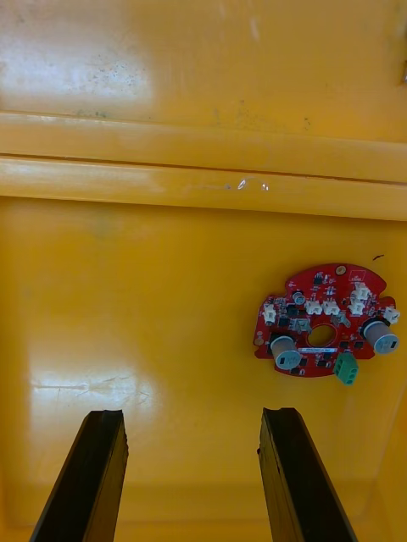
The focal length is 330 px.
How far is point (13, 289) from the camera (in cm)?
20.5
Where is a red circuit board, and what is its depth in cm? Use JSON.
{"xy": [339, 283], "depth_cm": 20.6}
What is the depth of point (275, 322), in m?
0.213
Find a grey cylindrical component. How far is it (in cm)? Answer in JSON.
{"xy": [284, 352], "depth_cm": 20.6}
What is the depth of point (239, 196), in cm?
13.4
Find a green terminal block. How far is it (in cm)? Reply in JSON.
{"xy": [345, 367], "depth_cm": 22.4}
